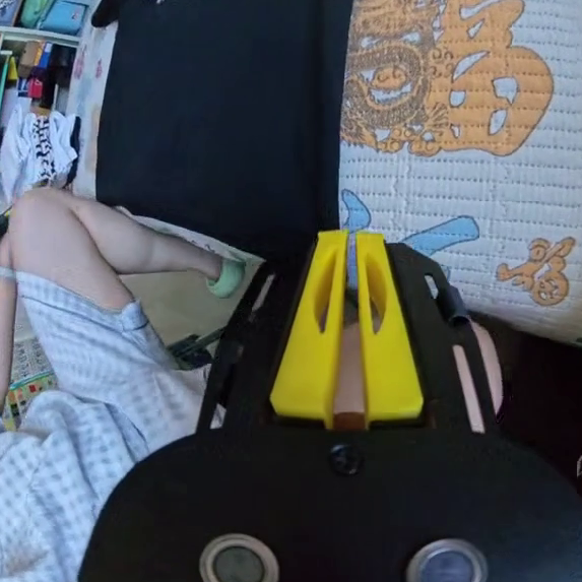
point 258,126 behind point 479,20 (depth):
0.141 m
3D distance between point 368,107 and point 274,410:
0.225 m
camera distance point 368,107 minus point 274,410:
0.124 m
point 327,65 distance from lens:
0.197 m
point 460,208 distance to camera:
0.178 m
